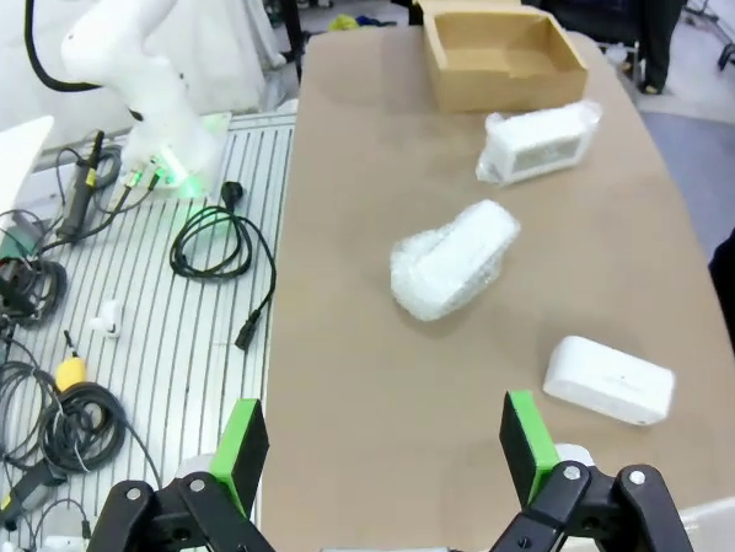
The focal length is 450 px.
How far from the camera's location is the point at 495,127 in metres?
0.542

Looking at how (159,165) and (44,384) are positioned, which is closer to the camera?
(44,384)

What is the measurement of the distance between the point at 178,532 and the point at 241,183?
30.60 inches

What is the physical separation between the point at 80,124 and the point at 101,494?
6.339 feet

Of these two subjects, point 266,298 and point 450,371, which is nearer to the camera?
point 450,371

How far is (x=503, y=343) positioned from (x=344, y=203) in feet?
0.913

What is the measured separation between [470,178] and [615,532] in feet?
1.836

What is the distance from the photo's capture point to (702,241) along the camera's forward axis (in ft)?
5.119

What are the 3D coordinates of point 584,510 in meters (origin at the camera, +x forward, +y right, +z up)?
(0.095, 0.056, -0.060)

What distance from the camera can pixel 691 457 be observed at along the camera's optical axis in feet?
1.287

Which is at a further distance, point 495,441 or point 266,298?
point 266,298

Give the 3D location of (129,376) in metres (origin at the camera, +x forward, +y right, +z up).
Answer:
(0.647, -0.387, -0.163)

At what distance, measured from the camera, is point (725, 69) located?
7.169 ft

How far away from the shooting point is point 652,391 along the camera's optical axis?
373mm

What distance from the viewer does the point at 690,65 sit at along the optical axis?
2.176 meters

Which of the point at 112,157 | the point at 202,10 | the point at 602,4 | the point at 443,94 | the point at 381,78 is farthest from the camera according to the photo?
the point at 602,4

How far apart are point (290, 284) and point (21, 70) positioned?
6.399 feet

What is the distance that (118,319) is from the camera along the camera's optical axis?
67.6cm

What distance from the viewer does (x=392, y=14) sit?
242.8cm

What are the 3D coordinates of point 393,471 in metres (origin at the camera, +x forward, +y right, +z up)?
(0.430, 0.027, -0.200)

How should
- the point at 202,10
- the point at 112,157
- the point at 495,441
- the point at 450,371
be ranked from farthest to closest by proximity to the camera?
the point at 202,10, the point at 112,157, the point at 450,371, the point at 495,441

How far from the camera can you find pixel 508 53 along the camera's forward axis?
74.5cm

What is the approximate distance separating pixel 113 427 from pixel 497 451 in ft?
1.800
